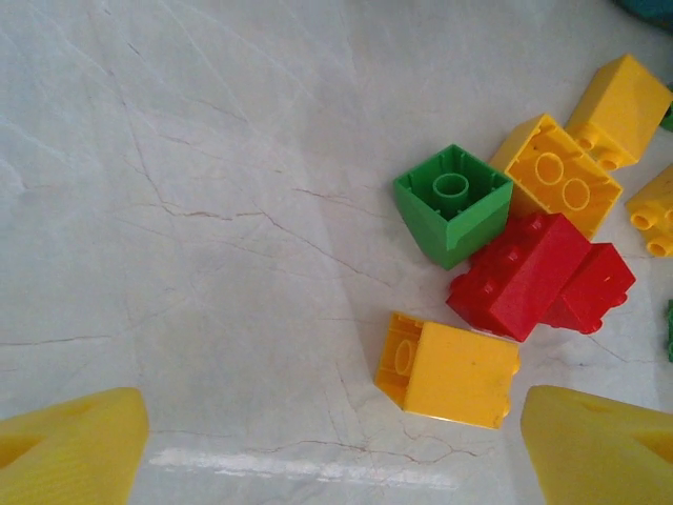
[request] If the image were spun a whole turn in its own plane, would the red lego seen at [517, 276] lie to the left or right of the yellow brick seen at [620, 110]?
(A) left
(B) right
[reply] (A) left
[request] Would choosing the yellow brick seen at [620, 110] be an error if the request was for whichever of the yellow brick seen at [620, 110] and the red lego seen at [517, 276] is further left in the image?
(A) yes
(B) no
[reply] (A) yes
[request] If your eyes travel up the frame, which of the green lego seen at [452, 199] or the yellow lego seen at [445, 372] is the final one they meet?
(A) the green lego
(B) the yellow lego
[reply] (A) the green lego
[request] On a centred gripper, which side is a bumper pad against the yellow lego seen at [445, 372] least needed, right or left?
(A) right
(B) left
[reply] (B) left
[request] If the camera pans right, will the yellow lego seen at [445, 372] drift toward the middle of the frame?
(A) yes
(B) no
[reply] (A) yes
